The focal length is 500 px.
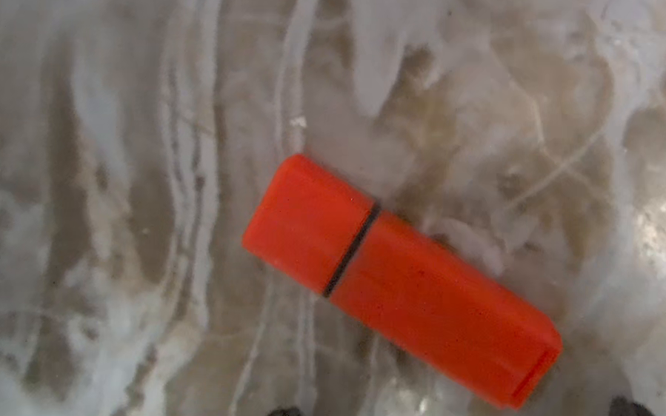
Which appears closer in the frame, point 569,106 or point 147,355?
point 569,106

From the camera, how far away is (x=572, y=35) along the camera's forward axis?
70mm

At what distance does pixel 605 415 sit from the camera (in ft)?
0.290

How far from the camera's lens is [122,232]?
0.342 feet

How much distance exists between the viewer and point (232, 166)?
0.308ft

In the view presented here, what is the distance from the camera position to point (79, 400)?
119 mm

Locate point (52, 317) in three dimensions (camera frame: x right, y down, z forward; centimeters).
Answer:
(-5.0, 1.8, 11.4)

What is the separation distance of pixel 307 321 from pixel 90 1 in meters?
0.063

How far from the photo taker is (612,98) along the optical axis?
0.071 meters

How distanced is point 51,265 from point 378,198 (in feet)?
0.208

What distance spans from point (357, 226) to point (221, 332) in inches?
1.50

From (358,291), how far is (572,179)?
0.129ft

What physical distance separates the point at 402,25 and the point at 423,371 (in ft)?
0.194

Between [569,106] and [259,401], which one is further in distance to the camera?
[259,401]

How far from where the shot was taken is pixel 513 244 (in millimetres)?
83

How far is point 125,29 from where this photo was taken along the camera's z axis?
0.301 feet

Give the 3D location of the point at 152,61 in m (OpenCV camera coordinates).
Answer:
(-0.029, -0.024, 0.092)

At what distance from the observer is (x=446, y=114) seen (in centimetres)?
8.0

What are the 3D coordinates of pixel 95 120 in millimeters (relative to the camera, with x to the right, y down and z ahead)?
(-39, -15, 99)
